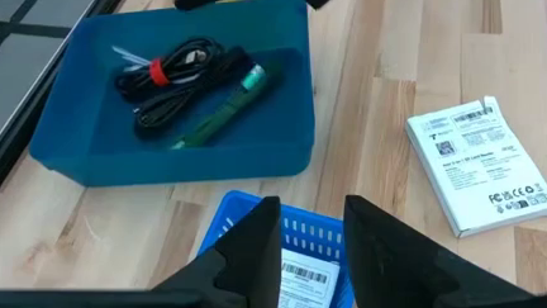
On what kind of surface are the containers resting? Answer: They are resting on a light wooden surface made of joined strips.
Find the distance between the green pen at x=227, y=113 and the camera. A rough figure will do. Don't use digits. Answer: Forty-three centimetres.
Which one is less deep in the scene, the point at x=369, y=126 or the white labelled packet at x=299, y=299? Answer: The white labelled packet at x=299, y=299.
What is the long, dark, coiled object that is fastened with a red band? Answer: A bundled black cable
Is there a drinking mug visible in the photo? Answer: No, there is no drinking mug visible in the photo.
